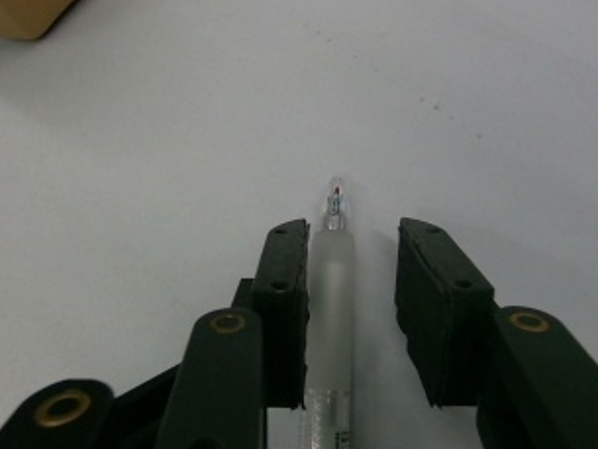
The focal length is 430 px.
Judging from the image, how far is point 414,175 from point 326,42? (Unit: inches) 2.1 in or so.
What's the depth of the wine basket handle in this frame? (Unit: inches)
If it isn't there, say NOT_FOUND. NOT_FOUND
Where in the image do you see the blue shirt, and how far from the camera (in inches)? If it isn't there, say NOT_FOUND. NOT_FOUND
